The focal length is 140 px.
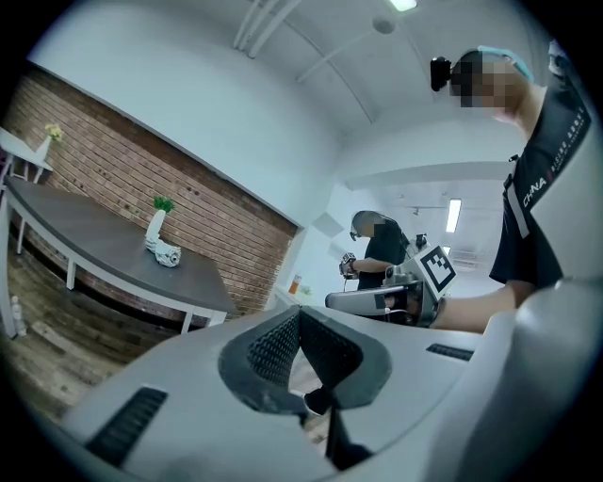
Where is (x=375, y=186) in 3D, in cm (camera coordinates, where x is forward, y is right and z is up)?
(149.5, 87.1, 60.9)

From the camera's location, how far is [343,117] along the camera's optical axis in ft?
5.439

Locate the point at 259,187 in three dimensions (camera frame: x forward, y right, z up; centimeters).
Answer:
(120.6, -36.8, 45.9)

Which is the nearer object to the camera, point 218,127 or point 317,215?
point 218,127

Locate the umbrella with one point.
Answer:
(167, 254)

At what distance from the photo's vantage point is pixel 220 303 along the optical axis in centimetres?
47.8

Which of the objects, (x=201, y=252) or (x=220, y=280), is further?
(x=201, y=252)

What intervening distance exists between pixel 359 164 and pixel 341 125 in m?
0.919

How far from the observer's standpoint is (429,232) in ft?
8.579

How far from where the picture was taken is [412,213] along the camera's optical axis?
2.704 meters

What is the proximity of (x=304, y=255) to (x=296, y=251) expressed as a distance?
3.94 inches

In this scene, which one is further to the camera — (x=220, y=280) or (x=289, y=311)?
(x=220, y=280)

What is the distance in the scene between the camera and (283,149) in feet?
4.307

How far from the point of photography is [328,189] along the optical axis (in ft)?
5.093

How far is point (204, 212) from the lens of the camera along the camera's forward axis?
3.455ft

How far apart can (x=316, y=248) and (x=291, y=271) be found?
0.396 meters

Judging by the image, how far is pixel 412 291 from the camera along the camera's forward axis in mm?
149

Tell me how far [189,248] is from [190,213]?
0.286m
